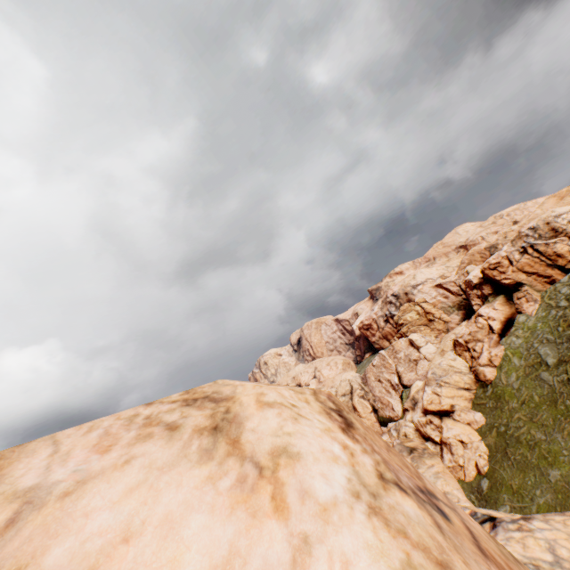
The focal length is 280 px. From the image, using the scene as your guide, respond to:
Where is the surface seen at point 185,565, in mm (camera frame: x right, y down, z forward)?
(-618, 1742, 1772)

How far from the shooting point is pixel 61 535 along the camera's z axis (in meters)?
1.90

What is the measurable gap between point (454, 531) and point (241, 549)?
1.97 meters

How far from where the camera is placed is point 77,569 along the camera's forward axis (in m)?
1.73

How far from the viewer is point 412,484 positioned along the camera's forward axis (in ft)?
9.73

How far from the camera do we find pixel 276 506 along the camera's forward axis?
7.01ft

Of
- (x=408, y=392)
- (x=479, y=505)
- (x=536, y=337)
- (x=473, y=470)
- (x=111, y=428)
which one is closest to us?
(x=111, y=428)

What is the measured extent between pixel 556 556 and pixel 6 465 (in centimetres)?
739

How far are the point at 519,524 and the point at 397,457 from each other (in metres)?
3.98

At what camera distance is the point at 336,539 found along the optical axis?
194 centimetres

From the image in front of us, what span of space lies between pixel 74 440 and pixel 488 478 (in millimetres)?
30825

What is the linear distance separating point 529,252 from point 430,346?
617 inches

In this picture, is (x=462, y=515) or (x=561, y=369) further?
(x=561, y=369)

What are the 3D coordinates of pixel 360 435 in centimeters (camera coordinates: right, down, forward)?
(89, 178, 335)

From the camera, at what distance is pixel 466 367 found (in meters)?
32.4

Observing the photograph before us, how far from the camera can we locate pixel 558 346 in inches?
954

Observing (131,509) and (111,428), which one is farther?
(111,428)

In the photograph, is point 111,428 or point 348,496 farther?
point 111,428

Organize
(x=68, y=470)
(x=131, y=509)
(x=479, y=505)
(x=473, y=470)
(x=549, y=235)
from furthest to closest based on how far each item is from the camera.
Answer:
(x=549, y=235) > (x=473, y=470) > (x=479, y=505) > (x=68, y=470) > (x=131, y=509)

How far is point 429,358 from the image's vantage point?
124 ft

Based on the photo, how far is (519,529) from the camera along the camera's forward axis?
5051 millimetres

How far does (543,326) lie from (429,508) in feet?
110

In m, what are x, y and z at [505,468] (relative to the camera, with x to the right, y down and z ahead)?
(17.12, 14.22, 22.14)
